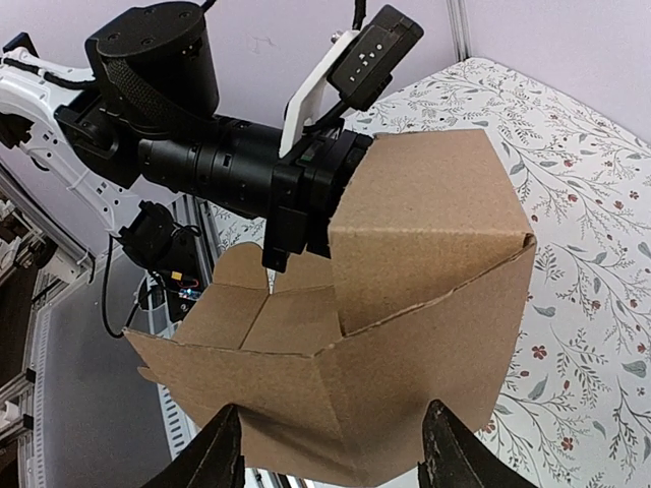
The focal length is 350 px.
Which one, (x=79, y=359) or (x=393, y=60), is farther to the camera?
(x=79, y=359)

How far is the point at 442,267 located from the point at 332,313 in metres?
0.142

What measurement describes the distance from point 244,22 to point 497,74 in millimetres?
531

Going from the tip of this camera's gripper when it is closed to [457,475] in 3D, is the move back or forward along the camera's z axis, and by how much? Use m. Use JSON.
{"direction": "back", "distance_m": 0.029}

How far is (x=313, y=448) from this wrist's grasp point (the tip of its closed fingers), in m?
0.015

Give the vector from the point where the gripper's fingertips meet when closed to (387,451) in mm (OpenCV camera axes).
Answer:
(19, 17, 7)

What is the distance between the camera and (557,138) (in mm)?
472

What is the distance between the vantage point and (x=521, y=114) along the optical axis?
0.534 m

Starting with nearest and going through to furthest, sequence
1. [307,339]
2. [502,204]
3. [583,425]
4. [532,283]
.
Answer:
[502,204] → [307,339] → [583,425] → [532,283]

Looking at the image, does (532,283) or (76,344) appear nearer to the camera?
(532,283)

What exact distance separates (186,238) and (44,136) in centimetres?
31.9

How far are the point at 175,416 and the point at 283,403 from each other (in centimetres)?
41.0

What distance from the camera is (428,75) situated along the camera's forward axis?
29.78 inches

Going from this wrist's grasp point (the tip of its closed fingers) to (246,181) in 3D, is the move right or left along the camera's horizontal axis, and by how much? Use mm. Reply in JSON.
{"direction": "left", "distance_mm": 46}

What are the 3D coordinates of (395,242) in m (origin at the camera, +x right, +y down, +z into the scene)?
(0.019, 0.000, 0.093)

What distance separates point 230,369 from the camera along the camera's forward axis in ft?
0.272

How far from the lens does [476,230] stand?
0.087 metres

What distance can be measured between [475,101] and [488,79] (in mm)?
97

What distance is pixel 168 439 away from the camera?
0.376m

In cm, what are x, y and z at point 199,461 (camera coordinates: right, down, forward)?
(-2.8, 4.8, 6.2)

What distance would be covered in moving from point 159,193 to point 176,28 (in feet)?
2.050

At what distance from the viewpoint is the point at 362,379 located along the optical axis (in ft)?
0.255

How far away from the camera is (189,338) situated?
235 mm

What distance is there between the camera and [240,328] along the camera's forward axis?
0.794ft

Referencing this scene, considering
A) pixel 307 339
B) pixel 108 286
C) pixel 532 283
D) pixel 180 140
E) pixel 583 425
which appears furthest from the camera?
pixel 108 286

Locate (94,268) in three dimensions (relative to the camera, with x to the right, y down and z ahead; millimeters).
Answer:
(-531, 61, 667)
